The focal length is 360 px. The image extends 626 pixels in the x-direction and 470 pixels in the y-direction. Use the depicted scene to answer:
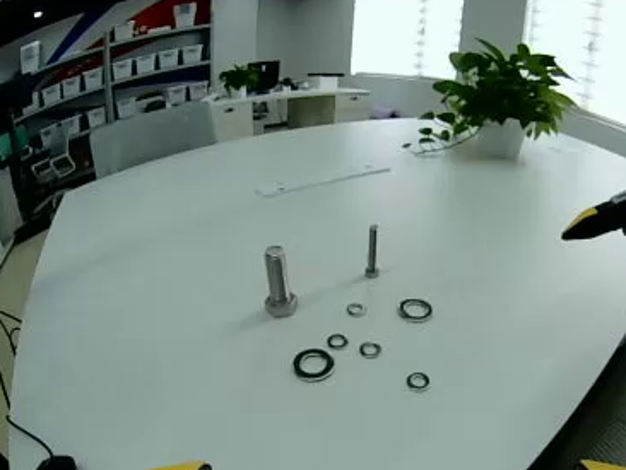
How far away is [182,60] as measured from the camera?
4.16 m

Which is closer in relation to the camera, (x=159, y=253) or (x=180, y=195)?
(x=159, y=253)

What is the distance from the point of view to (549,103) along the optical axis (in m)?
0.80

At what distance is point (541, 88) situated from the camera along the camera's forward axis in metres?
0.80

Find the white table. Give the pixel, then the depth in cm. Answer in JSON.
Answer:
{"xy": [159, 323], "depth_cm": 32.5}

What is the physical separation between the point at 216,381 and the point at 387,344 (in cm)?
14.6

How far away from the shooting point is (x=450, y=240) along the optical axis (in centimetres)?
46.1

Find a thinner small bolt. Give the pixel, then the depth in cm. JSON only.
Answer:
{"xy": [372, 252], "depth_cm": 39.5}

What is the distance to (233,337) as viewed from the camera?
1.001 ft

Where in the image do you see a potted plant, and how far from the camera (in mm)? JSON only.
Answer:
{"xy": [500, 99], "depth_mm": 856}

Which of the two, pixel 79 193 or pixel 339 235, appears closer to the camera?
pixel 339 235

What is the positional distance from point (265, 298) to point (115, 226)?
354 millimetres

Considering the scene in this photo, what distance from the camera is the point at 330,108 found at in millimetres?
3169

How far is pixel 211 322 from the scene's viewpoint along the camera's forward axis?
1.068ft

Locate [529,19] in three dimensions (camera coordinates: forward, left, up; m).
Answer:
(2.249, -1.623, 1.934)

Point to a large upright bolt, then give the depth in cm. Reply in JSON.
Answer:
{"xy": [279, 281], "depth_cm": 34.3}

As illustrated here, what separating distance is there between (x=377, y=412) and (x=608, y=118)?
114.00 inches

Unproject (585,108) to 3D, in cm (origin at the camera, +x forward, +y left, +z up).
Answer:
(207.2, -196.0, 110.5)

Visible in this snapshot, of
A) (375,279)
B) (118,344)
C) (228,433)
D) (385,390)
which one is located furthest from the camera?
(375,279)

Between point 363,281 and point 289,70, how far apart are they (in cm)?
498.9

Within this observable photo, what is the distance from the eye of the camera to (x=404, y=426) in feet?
0.71
